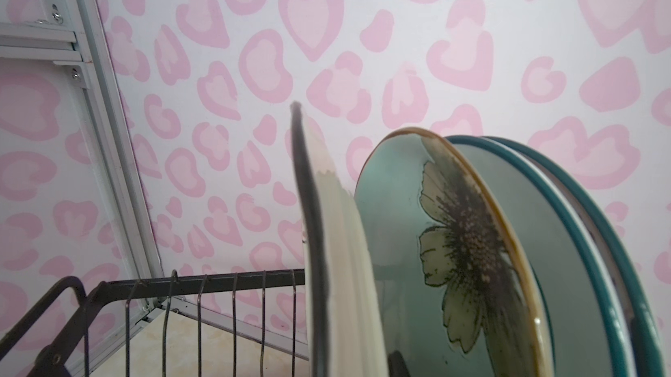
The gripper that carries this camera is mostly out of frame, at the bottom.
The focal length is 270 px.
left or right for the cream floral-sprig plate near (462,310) right
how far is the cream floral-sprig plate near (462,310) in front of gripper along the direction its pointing about 1.1 inches
